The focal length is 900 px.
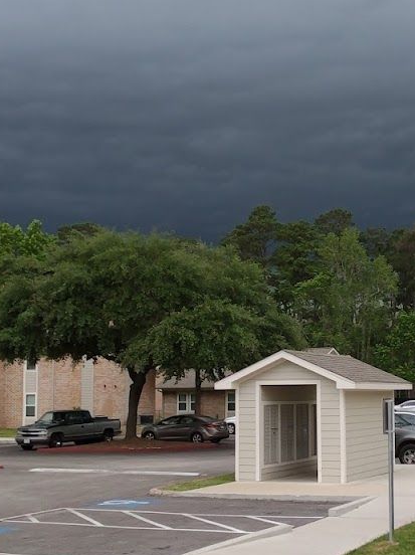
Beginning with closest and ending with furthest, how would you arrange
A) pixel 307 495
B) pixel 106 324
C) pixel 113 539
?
pixel 113 539, pixel 307 495, pixel 106 324

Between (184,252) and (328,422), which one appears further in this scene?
(184,252)

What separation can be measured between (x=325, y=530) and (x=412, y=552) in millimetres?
2590

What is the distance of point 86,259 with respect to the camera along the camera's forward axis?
39956mm

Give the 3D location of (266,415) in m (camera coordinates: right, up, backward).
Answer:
(1.49, -3.49, -22.56)

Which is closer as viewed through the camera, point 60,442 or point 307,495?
point 307,495

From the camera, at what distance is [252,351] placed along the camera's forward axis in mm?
37276

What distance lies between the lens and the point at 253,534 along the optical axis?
13280 mm

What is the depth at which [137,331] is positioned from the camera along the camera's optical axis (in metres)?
38.8

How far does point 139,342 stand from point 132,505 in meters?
18.7

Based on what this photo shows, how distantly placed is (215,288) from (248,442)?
59.2ft

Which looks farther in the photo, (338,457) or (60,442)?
(60,442)

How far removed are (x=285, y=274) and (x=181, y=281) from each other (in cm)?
3971

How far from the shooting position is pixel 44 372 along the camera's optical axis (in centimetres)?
5480

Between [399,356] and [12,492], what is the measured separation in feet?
127

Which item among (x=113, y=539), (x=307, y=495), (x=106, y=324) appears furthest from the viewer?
(x=106, y=324)

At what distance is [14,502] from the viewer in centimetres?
1940

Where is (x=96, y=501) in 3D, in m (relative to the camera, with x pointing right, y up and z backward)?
(-2.34, -4.76, -19.18)

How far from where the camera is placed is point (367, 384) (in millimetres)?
21368

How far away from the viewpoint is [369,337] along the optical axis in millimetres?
58739

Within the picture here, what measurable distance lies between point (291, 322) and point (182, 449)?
8.48m

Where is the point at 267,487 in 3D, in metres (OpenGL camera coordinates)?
(1.38, -4.83, -20.49)

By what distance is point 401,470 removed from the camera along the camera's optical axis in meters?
25.1
